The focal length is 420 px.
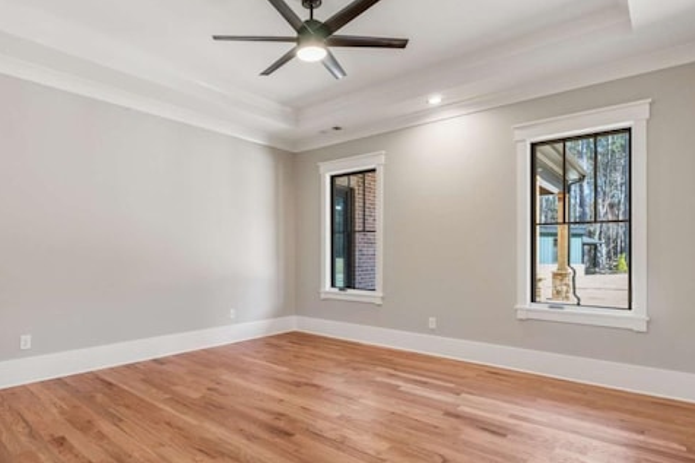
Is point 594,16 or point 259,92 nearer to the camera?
point 594,16

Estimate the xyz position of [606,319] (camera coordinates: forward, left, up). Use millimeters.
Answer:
(3941, -2211, -762)

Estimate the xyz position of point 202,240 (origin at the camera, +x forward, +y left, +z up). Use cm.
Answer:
(497, 177, -11)

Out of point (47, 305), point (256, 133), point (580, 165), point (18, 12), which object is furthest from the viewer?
point (256, 133)

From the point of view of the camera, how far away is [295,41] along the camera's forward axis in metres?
3.02

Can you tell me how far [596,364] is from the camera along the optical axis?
13.0ft

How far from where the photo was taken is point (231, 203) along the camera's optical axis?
5362 millimetres

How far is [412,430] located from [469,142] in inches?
123

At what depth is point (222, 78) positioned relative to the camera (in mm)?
4422

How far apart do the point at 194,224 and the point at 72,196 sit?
1396 millimetres

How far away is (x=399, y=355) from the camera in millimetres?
4813

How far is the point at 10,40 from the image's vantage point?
3.08 metres

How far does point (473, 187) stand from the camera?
4715 mm

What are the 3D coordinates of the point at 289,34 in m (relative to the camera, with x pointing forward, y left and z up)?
(3.72, 0.52, 1.73)

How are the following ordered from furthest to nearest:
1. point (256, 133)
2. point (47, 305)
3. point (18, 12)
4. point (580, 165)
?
point (256, 133) > point (580, 165) > point (47, 305) > point (18, 12)

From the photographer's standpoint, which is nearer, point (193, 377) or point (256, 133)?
point (193, 377)

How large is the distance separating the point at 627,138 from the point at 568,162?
481 millimetres

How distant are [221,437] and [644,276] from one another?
358 cm

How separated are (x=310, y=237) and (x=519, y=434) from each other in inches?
153

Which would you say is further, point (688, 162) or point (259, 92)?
point (259, 92)

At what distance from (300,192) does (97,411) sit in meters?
4.06

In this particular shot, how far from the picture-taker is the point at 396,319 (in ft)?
17.0

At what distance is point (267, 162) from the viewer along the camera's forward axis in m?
5.93
